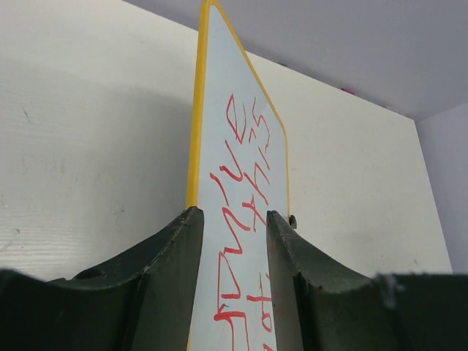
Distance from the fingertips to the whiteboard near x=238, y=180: 5 inches.
